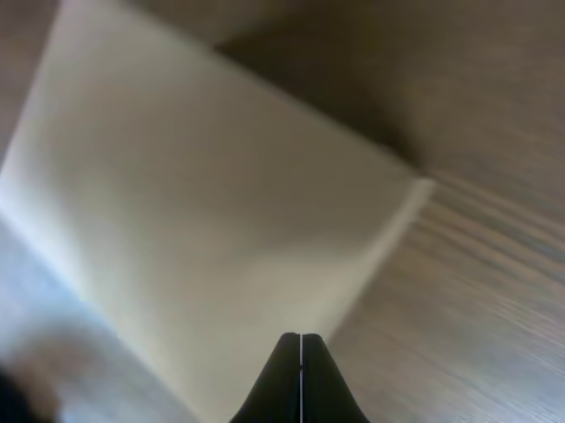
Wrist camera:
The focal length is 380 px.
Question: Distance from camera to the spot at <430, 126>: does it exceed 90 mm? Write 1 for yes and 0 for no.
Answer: 1

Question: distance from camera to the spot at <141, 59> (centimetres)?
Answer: approximately 17.7 cm

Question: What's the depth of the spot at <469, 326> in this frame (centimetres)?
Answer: approximately 21.1 cm

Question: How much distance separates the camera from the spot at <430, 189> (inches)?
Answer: approximately 8.6 in

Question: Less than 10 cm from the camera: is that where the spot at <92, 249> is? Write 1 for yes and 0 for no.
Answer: 0

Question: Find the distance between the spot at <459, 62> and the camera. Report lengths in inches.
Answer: approximately 8.3 in

